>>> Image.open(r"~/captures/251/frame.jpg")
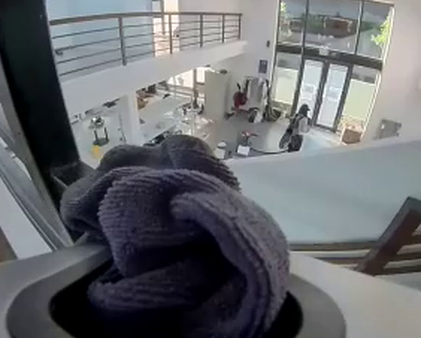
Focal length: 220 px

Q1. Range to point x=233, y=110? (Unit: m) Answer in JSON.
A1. {"value_m": 7.09}

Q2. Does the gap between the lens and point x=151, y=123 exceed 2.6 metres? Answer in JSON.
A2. {"value": true}

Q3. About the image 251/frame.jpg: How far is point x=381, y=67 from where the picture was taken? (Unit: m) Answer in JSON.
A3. {"value_m": 4.73}

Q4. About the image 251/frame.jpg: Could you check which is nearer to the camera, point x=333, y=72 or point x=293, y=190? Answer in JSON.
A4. {"value": "point x=293, y=190"}

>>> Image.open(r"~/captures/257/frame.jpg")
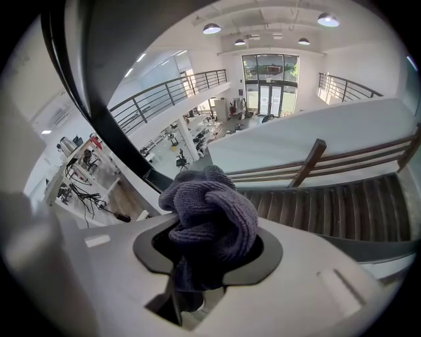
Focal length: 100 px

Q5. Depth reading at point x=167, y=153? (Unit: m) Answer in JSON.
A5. {"value_m": 5.60}

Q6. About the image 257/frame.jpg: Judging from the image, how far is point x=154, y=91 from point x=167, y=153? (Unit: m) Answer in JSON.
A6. {"value_m": 3.70}

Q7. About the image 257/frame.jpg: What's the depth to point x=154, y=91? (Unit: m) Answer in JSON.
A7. {"value_m": 2.31}

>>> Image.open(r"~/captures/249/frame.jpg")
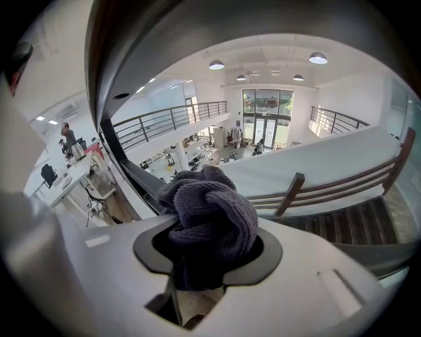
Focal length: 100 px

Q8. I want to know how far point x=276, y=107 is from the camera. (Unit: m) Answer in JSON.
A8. {"value_m": 4.46}

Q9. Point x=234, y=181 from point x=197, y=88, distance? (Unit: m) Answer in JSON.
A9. {"value_m": 4.22}

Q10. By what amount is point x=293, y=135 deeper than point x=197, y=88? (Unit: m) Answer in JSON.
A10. {"value_m": 0.96}

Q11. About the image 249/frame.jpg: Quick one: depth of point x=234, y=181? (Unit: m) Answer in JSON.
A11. {"value_m": 1.80}

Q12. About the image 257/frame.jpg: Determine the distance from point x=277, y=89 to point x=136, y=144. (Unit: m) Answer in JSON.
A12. {"value_m": 6.82}

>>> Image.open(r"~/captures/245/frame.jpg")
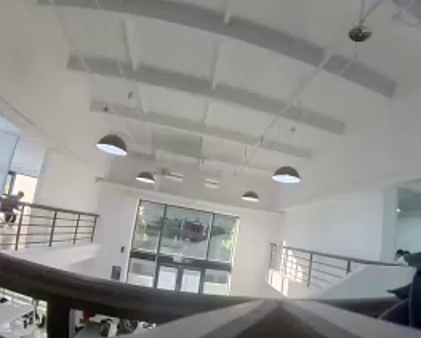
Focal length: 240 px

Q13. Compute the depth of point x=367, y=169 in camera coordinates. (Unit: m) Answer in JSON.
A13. {"value_m": 2.94}

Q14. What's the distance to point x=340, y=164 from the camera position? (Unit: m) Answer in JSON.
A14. {"value_m": 3.66}

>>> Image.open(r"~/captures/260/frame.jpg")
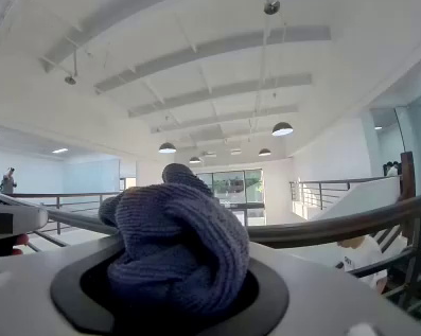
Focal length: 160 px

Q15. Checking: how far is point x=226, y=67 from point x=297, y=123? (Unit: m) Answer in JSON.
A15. {"value_m": 2.88}

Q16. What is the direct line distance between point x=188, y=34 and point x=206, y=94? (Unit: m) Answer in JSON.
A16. {"value_m": 1.62}

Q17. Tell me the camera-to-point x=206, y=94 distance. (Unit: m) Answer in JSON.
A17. {"value_m": 3.54}

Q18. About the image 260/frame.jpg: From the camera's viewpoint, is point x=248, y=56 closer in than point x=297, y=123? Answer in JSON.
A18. {"value": true}

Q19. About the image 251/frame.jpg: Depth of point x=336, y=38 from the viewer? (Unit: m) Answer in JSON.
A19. {"value_m": 4.90}

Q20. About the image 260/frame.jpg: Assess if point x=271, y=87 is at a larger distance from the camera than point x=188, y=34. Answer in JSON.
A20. {"value": true}

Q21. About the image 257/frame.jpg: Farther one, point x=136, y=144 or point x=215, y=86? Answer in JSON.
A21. {"value": "point x=215, y=86"}

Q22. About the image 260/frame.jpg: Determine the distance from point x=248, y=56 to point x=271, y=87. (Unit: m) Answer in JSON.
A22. {"value_m": 0.99}

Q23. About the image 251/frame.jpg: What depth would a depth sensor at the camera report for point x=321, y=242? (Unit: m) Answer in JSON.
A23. {"value_m": 1.69}

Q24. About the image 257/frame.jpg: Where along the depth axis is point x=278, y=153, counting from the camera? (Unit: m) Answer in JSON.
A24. {"value_m": 1.32}

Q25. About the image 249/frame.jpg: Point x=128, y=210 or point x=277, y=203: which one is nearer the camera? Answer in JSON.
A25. {"value": "point x=128, y=210"}

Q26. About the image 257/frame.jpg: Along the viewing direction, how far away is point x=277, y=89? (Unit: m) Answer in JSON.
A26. {"value_m": 3.99}

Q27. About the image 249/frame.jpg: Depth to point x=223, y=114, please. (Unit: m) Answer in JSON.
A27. {"value_m": 5.35}

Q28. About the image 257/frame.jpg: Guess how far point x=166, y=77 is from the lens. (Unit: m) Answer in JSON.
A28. {"value_m": 3.51}

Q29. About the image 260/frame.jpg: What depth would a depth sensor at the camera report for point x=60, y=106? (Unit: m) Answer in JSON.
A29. {"value_m": 2.01}

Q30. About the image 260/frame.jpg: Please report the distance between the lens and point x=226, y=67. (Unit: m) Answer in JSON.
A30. {"value_m": 2.81}

